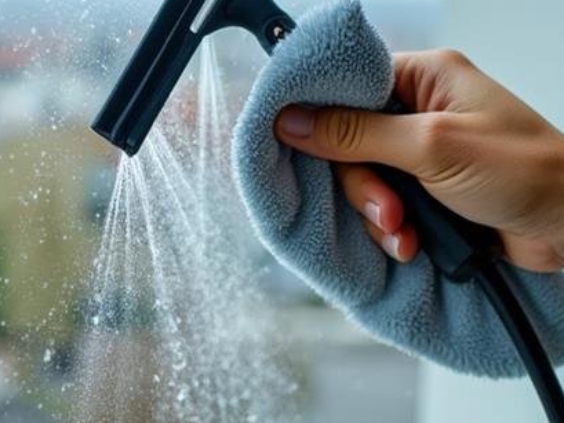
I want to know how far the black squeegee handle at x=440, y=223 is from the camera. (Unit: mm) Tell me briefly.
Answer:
Roughly 642 mm.
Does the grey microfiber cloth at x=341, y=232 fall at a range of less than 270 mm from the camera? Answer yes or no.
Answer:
No
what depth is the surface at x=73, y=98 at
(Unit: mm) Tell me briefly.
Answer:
Roughly 591 mm.
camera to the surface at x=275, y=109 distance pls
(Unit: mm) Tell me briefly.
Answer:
Close to 583 mm.
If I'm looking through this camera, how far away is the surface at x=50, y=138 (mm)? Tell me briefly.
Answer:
586 mm or so.
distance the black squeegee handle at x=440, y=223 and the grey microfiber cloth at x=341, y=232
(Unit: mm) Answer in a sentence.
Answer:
That's roughly 51 mm.
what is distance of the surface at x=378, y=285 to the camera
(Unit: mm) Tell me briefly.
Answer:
Around 652 mm.
